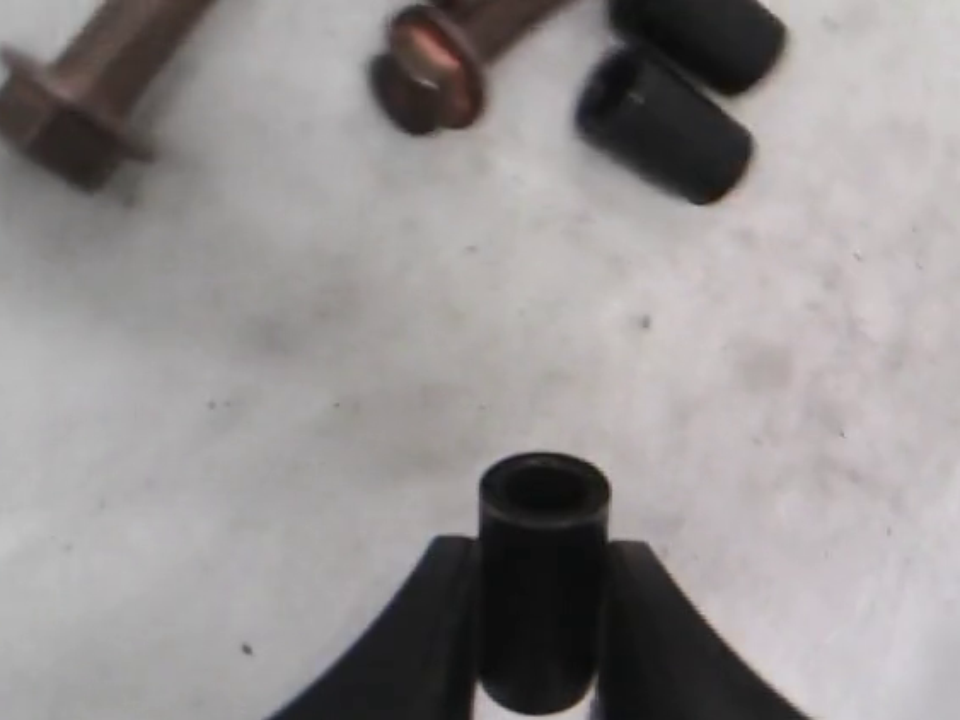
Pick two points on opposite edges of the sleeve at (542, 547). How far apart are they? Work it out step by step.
Actual span ≈ 3.6 cm
Edges: (537, 714), (546, 453)
Apparent span = sqrt((546 - 537)^2 + (714 - 453)^2) = 261 px
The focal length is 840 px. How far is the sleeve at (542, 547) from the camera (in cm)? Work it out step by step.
Distance from the camera = focal length * actual span / apparent span = 840 * 3.6 / 261 = 11.6 cm
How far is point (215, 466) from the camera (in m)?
0.13
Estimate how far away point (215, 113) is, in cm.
12.2
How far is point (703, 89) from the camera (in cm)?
17.0
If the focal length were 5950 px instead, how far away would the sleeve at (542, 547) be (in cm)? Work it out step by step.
Distance from the camera = focal length * actual span / apparent span = 5950 * 3.6 / 261 = 82.1 cm
